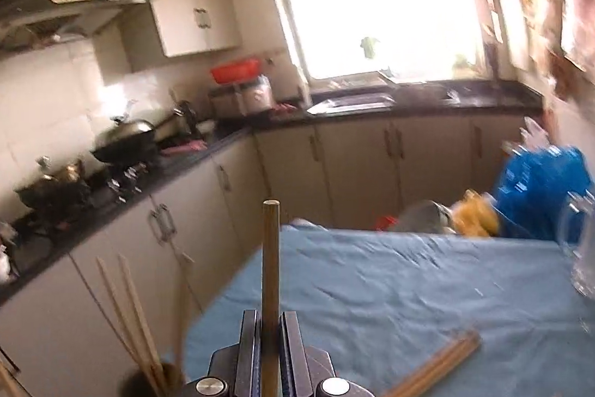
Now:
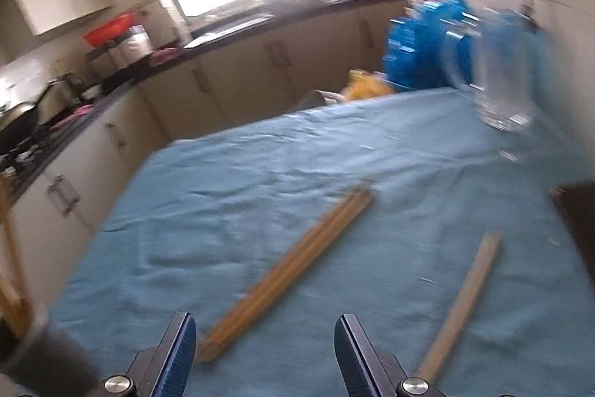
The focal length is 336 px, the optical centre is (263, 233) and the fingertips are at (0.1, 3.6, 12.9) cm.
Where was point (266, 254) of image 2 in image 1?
[387, 374]
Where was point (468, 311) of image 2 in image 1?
out of view
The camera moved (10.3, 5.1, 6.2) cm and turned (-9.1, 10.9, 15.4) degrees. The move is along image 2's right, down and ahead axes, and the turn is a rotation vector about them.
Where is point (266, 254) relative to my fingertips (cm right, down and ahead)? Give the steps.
Same point in image 1: (387, 374)
Lens distortion: too large to triangulate
Depth by eye ≈ 33.4 cm
Right of the camera = (x − centre x) × depth ÷ focal length = (266 − 263) × 33.4 ÷ 336 = 0.3 cm
Down from the camera = (y − centre y) × depth ÷ focal length = (254 − 233) × 33.4 ÷ 336 = 2.1 cm
From the fingertips = (right, down, depth) − fingertips = (0.3, 2.1, 33.4) − (0.1, 3.6, 12.9) = (0.2, -1.5, 20.5) cm
Would the fingertips close on that exact spot? no
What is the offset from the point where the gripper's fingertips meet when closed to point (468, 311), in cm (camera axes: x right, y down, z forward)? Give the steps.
Same point in image 1: out of view, so can't triangulate
Depth by eye ≈ 21.5 cm
Right of the camera ≈ 15.6 cm
Down from the camera ≈ 5.9 cm
From the fingertips = (right, down, depth) − fingertips = (15.6, 5.9, 21.5) − (0.1, 3.6, 12.9) = (15.5, 2.3, 8.6) cm
Would the fingertips close on that exact spot? no
